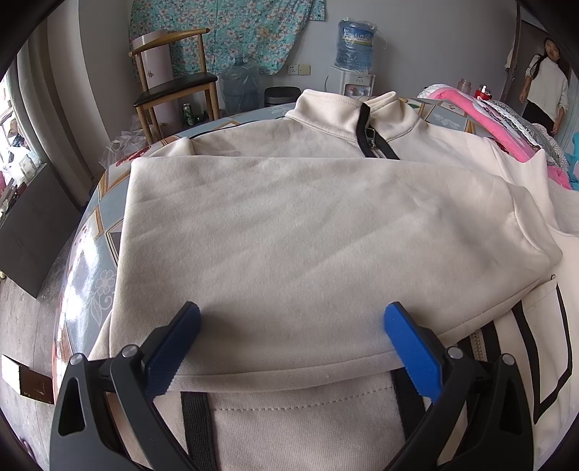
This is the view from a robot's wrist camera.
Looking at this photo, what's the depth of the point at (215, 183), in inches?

About 6.5 inches.

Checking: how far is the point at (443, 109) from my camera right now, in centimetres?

Estimated at 30.0 centimetres.

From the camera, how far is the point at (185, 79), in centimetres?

Close to 79.5 centimetres.

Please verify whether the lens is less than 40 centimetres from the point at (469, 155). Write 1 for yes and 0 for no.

1

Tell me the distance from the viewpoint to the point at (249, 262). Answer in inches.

The camera is 4.8 inches from the point at (249, 262).

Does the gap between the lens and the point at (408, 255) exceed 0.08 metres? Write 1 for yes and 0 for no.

1

